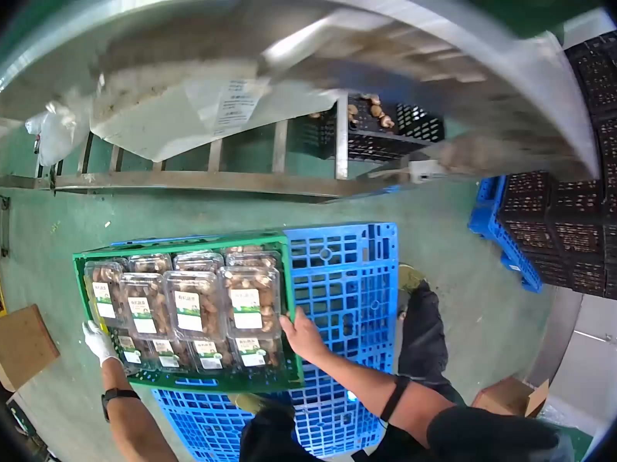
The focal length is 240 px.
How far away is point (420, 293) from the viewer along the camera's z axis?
2.675 ft

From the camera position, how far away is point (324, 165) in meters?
0.851

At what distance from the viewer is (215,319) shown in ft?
1.583

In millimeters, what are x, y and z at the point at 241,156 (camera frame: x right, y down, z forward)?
(-242, -266, 793)

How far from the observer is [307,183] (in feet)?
1.671

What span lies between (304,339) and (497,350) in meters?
1.996

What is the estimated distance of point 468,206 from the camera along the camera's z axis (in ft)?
3.228

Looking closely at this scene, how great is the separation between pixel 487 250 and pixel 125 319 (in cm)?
158.8

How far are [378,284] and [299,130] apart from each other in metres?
0.623

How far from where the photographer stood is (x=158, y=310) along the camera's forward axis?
454mm

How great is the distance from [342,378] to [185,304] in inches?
13.74

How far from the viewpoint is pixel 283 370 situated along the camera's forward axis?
0.584 meters

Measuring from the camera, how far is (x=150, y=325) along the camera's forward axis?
0.425 metres

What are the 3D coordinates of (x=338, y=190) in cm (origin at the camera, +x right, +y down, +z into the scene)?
(6.8, -9.0, 52.8)

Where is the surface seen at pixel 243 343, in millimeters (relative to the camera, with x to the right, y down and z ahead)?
(-164, 286, 538)

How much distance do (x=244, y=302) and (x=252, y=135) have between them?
589 mm

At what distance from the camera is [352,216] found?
885 millimetres

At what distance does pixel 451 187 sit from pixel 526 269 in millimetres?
814
